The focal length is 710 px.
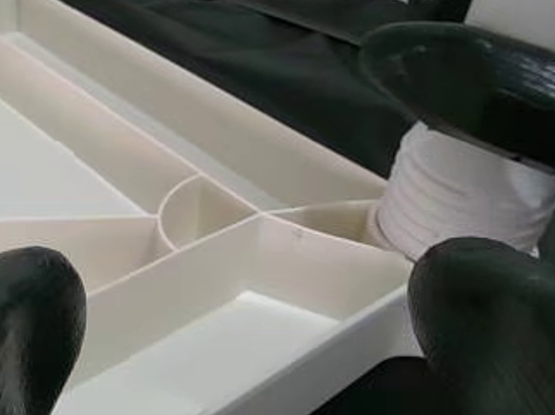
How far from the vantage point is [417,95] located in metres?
0.20

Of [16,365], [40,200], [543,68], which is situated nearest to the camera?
[16,365]

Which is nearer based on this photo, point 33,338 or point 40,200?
point 33,338

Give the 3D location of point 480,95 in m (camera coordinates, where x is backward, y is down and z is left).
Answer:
(-0.190, -0.029, -0.052)

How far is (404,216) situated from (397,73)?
51mm

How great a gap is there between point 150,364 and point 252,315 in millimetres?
39

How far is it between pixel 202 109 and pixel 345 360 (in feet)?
0.48

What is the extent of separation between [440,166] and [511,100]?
3.9cm

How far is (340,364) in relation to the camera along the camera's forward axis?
0.20 meters

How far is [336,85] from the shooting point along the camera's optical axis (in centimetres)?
39.6

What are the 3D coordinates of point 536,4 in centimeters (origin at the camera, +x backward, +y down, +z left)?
(-19.1, -5.3, -6.7)

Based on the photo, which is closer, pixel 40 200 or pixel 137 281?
pixel 137 281

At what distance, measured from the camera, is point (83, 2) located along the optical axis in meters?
0.47

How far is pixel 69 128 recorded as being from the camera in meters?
0.29

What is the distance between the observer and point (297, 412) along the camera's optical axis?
0.632 feet

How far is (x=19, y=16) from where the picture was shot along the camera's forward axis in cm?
37.6

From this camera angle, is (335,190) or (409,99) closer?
(409,99)

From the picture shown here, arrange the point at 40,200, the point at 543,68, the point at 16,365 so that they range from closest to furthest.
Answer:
the point at 16,365 → the point at 543,68 → the point at 40,200

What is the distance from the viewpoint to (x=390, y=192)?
23.9cm

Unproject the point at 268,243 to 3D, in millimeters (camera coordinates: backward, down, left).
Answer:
(-229, 12, 3)

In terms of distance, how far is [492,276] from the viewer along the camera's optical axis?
0.09m

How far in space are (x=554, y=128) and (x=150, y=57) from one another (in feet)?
0.64

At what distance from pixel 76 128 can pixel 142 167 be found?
46 millimetres
